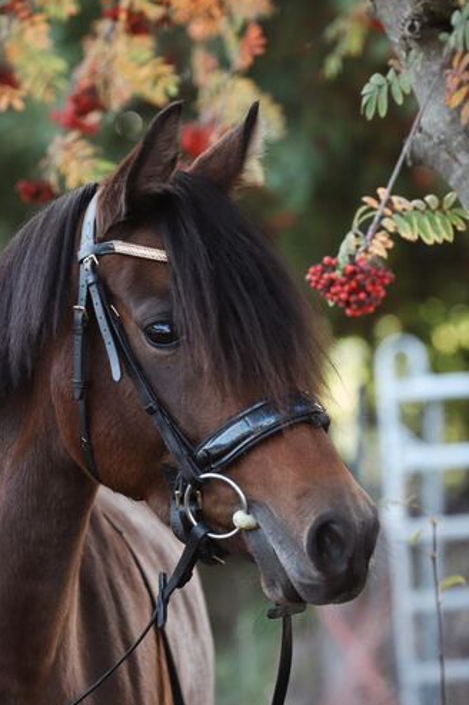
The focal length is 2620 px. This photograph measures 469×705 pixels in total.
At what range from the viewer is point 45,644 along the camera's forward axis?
17.3 feet

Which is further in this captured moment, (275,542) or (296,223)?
(296,223)

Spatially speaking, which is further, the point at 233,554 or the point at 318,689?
the point at 318,689

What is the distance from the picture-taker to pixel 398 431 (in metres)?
15.1

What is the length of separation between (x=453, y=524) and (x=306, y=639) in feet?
5.18

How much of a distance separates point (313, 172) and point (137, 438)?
432 inches

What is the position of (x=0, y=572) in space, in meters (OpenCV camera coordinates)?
(-0.47, 0.44, 5.22)

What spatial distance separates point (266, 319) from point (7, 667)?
102 centimetres

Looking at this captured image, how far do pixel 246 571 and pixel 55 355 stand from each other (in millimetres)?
620

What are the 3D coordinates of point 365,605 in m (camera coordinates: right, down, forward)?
(0.79, 1.53, 15.84)

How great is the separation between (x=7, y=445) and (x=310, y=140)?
35.0 feet

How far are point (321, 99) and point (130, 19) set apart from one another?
25.5 ft

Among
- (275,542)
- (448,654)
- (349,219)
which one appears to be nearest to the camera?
(275,542)

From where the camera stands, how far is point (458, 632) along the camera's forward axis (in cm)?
1479

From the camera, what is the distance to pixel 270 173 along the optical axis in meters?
15.5

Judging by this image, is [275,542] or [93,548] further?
[93,548]

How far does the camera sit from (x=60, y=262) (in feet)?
16.7

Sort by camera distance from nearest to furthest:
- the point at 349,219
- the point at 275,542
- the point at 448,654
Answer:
the point at 275,542 < the point at 448,654 < the point at 349,219

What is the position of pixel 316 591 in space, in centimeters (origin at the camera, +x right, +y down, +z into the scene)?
(14, 40, 435)

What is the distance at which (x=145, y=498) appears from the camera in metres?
5.02

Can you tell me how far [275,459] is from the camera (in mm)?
4501

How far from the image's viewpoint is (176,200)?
4964 mm

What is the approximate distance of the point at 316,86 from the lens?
52.3 ft
